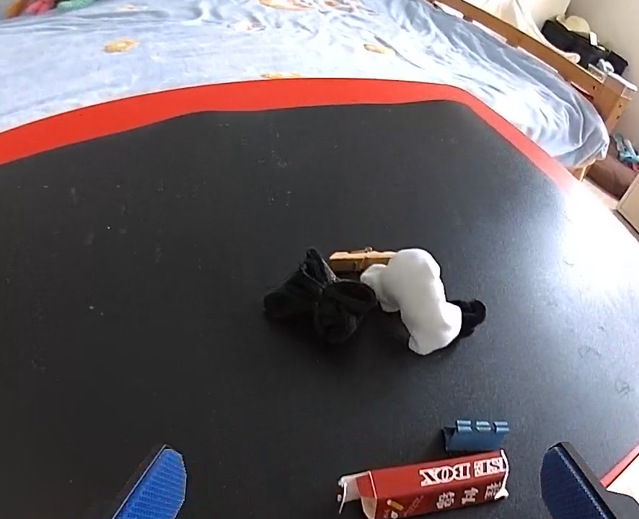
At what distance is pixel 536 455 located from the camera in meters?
0.218

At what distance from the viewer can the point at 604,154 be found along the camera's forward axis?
0.840 metres

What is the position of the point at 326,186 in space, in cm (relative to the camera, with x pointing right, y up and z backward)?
(0.5, 6.0, -36.3)

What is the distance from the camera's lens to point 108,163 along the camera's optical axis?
348mm

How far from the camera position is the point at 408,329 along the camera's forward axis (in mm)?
248

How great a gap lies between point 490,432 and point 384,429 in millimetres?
57

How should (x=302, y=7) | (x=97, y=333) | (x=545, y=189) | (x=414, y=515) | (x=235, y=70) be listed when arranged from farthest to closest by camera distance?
(x=302, y=7)
(x=235, y=70)
(x=545, y=189)
(x=97, y=333)
(x=414, y=515)

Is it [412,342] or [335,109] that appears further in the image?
[335,109]

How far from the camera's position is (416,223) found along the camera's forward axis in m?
0.348

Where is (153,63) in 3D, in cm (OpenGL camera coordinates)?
(-28.0, 33.7, -66.1)

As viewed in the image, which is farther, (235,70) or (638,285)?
(235,70)

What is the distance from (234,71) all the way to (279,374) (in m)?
0.570

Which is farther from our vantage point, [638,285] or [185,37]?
[185,37]

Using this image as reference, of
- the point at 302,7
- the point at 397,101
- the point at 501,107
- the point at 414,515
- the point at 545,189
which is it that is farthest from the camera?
the point at 302,7

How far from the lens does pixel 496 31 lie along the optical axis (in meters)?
1.089

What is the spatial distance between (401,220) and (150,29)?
76.9cm

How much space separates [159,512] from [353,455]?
0.137m

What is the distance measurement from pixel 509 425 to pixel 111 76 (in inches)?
27.85

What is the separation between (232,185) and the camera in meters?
0.346

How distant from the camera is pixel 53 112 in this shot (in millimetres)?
519

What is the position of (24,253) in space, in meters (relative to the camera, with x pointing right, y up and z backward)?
(-0.211, 0.013, -0.269)

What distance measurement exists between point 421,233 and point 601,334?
0.167 m

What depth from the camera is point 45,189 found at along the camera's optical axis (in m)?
0.317
